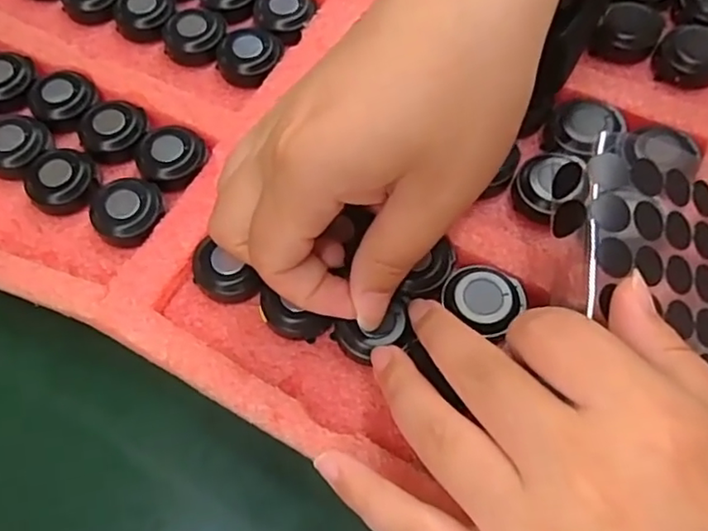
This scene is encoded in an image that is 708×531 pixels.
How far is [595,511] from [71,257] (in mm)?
213

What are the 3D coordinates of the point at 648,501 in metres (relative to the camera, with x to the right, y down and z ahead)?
(0.069, 0.056, 0.147)

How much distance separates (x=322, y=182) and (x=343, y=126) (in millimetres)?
17

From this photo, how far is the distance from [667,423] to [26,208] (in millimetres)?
252

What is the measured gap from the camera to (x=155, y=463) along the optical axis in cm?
22.4

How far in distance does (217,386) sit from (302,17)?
0.609ft

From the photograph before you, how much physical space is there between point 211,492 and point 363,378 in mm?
73

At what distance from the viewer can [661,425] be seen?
15.1 cm

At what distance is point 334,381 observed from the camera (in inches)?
9.05

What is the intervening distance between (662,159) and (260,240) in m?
0.17

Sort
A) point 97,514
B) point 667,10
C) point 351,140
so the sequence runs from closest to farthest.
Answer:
point 351,140 → point 97,514 → point 667,10

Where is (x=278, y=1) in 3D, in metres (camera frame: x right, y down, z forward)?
(-0.038, -0.127, 0.303)

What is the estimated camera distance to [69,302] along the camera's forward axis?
22.5 cm

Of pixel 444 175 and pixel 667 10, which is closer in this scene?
pixel 444 175

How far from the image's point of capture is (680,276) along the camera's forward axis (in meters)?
0.22

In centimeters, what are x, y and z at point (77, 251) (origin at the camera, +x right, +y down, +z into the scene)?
(-11.8, -0.6, 25.0)

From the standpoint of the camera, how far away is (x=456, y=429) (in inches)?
6.99

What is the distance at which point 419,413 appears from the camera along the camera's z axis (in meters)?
0.19

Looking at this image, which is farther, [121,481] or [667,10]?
[667,10]

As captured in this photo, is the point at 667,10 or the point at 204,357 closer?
the point at 204,357

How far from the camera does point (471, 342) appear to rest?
0.19m

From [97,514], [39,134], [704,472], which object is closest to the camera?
[704,472]

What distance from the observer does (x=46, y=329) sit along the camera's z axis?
244 millimetres
